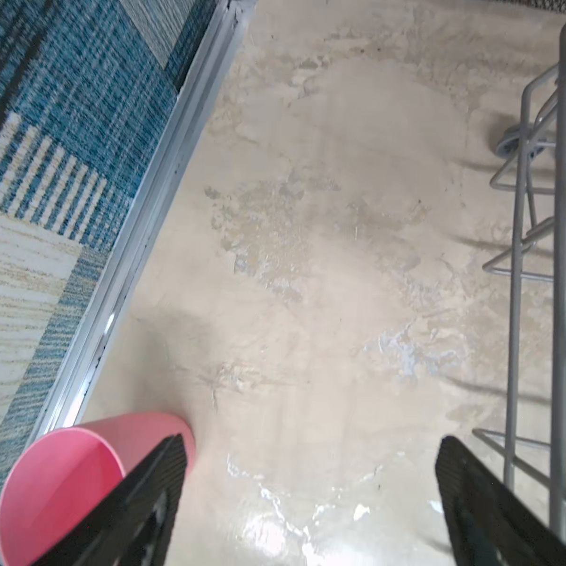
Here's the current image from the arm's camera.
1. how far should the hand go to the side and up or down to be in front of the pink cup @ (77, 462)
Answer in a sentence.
168 millimetres to the left and 132 millimetres down should do it.
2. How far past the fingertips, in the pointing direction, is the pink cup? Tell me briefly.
About 90 millimetres along the axis.
